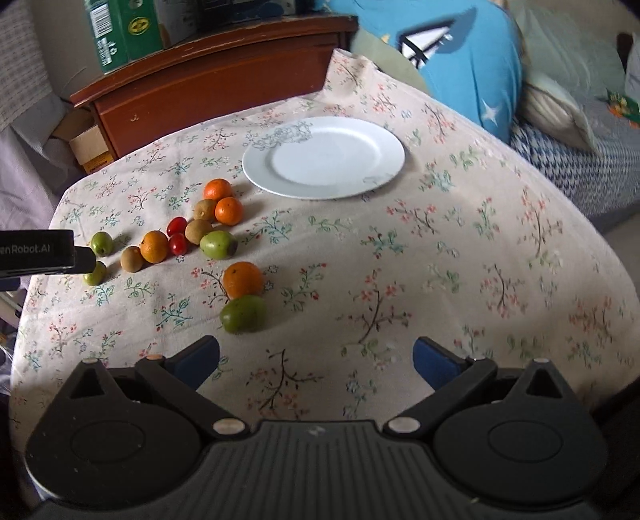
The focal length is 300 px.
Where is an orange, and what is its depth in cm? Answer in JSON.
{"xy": [243, 279], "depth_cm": 23.4}
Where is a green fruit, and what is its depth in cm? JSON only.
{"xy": [243, 315], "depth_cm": 21.8}
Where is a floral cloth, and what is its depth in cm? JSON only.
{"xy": [470, 253], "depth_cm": 26.0}
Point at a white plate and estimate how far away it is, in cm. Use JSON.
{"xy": [312, 157], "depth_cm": 37.0}
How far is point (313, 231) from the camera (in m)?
0.29
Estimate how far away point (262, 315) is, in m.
0.23
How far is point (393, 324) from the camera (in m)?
0.22
